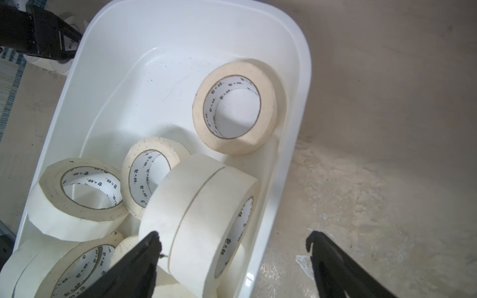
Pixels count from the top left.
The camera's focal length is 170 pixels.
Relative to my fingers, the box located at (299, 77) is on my right.
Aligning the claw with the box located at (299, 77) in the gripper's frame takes 55 mm right and 74 mm up.
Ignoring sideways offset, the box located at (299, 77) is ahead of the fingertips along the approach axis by 96 mm.
